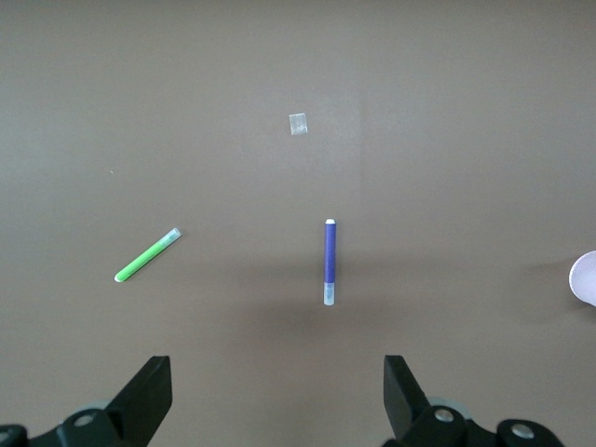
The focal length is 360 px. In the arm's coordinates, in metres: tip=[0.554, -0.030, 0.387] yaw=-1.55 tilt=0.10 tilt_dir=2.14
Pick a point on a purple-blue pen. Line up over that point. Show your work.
Purple-blue pen: at (330, 223)
Where the gripper would land: (316, 231)
Offset right in the image ≈ 0.021 m
Offset up in the image ≈ 0.012 m
Image right, in the arm's axes = (cos(yaw), sin(yaw)) = (cos(-1.55), sin(-1.55)) = (0.021, -1.000)
Image up, in the arm's axes = (-sin(yaw), cos(yaw)) = (1.000, 0.021)
Move = offset right × image right + offset up × image up = 0.021 × (0.021, -1.000) + 0.012 × (1.000, 0.021) = (0.012, -0.021) m
New position = tip + move = (0.554, -0.030) + (0.012, -0.021) = (0.566, -0.051) m
Length of the move = √(0.012² + (-0.021)²) = 0.024 m
Lined up already (within 0.02 m)? 0.024 ≥ 0.02, so no
